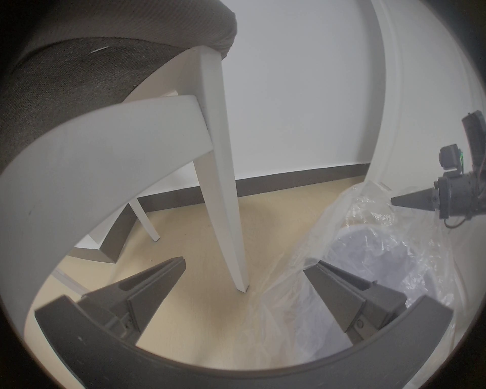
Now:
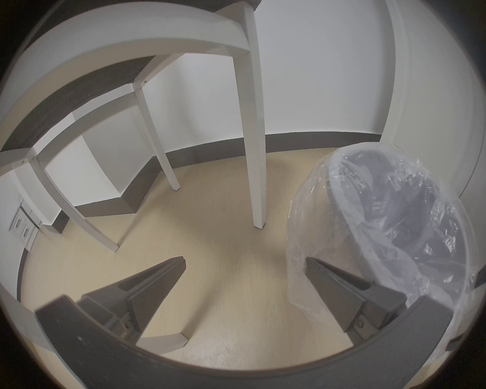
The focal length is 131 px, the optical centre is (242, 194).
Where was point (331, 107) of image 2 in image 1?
[316, 144]
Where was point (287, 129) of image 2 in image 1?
[270, 170]
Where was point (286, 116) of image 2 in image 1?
[269, 158]
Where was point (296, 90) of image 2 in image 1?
[279, 130]
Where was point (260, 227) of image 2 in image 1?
[243, 290]
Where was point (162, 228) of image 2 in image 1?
hidden
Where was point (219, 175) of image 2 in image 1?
[200, 224]
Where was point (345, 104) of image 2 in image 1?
[329, 140]
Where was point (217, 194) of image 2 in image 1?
[198, 249]
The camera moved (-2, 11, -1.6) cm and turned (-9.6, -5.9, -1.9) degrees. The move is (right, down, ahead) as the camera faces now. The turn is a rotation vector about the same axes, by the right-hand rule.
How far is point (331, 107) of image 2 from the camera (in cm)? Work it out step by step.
Same point in image 1: (316, 144)
Lens distortion: too large to triangulate
Estimated depth: about 46.5 cm
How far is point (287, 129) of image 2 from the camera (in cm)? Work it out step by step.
Same point in image 1: (270, 170)
Lens distortion: too large to triangulate
Estimated depth: about 54.7 cm
